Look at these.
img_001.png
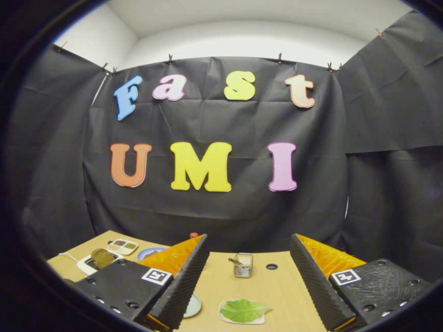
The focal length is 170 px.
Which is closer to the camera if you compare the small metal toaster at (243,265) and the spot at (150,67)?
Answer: Between the spot at (150,67) and the small metal toaster at (243,265), the nearer to the camera turns out to be the small metal toaster at (243,265).
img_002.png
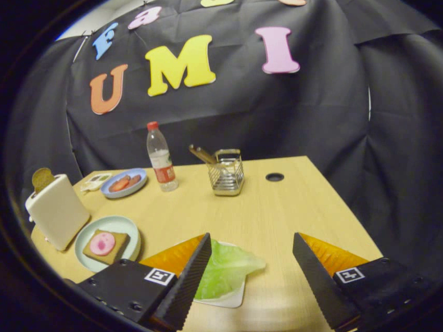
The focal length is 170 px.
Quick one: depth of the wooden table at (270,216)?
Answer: The camera is separated from the wooden table at (270,216) by 32.8 cm.
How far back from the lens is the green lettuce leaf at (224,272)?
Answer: The distance from the camera to the green lettuce leaf at (224,272) is 19.1 cm.
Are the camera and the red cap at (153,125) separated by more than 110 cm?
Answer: No
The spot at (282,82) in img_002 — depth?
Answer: Relative to the camera, the spot at (282,82) in img_002 sits at a depth of 61.0 cm.
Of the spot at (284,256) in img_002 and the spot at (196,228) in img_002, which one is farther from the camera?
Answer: In terms of distance to the camera, between the spot at (196,228) in img_002 and the spot at (284,256) in img_002 the larger belongs to the spot at (196,228) in img_002.
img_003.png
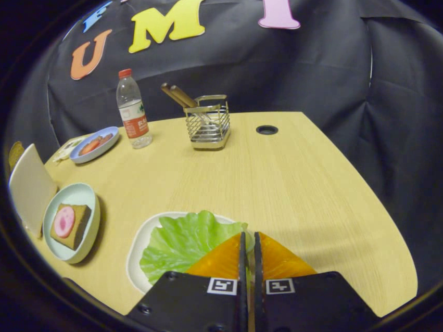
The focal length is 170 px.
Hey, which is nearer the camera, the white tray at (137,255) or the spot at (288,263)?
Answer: In the depth comparison of the white tray at (137,255) and the spot at (288,263), the closer one is the spot at (288,263).
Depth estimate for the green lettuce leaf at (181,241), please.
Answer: The green lettuce leaf at (181,241) has a depth from the camera of 15.7 cm.
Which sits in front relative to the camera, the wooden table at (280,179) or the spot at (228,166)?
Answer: Out of the wooden table at (280,179) and the spot at (228,166), closest to the camera is the wooden table at (280,179).
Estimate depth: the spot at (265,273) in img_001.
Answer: Measured from the camera, the spot at (265,273) in img_001 is 57.7 cm away.
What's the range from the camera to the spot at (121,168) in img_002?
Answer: As far as I can tell, the spot at (121,168) in img_002 is 88.9 cm from the camera.
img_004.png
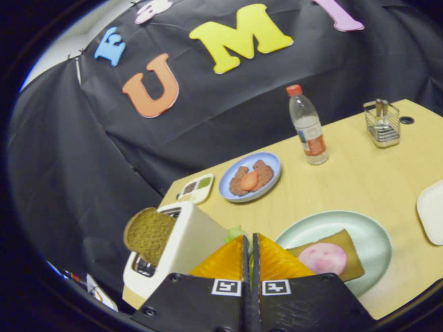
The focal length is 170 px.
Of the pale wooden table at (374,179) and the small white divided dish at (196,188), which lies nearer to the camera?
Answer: The nearer to the camera, of the pale wooden table at (374,179) and the small white divided dish at (196,188), is the pale wooden table.
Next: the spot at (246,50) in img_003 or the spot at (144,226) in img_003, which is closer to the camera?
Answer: The spot at (246,50) in img_003 and the spot at (144,226) in img_003 differ in depth, and the closer of them is the spot at (144,226) in img_003.
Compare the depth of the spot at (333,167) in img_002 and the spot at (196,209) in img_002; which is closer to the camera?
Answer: Of the spot at (333,167) in img_002 and the spot at (196,209) in img_002, nearest the camera position is the spot at (196,209) in img_002.
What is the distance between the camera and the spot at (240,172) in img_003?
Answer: The spot at (240,172) in img_003 lies at roughly 28.1 cm from the camera.
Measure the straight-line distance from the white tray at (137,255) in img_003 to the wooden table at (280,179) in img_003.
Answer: Between the white tray at (137,255) in img_003 and the wooden table at (280,179) in img_003, the distance is 24.5 cm.
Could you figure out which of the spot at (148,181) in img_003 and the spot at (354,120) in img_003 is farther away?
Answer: Of the pair the spot at (148,181) in img_003 and the spot at (354,120) in img_003, the one farther out is the spot at (354,120) in img_003.
